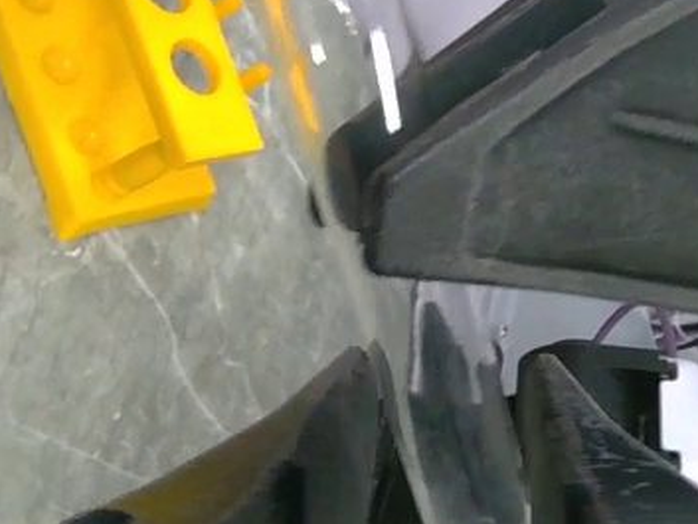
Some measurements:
| measured depth of the point at (432, 180) (inches) | 4.1 |
| direct distance the point at (513, 151)–the point at (406, 509) (inches) | 15.0 |
| depth of the point at (513, 151) (inches) | 4.2 |
| depth of the point at (451, 107) (inches) | 4.7 |
| camera-to-point at (273, 347) distance (inches) | 17.4 |
| the point at (78, 467) depth (inches) | 14.1 |
| greater camera distance (the point at (86, 317), the point at (406, 509)) | point at (406, 509) |
| dist the point at (451, 107) to the point at (78, 467) (inches) | 11.3 |
